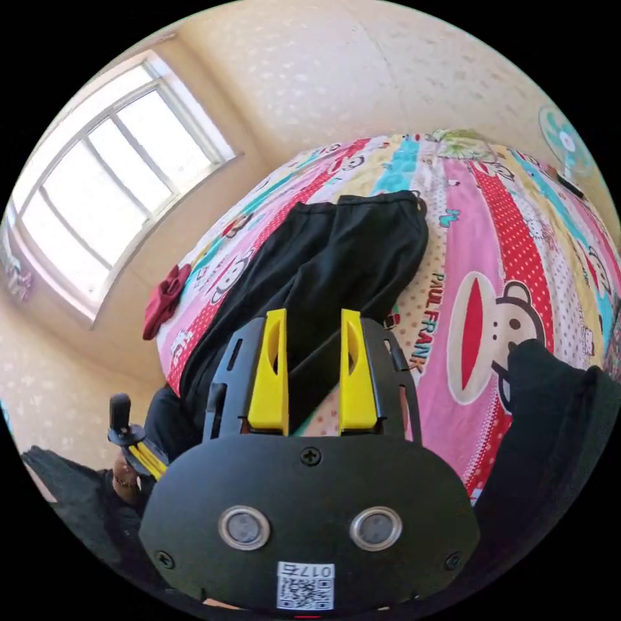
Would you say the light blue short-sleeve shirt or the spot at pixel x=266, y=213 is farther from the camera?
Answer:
no light blue short-sleeve shirt in view
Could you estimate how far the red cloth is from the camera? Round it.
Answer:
approximately 54 centimeters
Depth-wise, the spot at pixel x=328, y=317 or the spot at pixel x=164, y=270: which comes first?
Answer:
the spot at pixel x=328, y=317
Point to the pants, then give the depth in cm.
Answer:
x=336, y=259, 29 centimeters
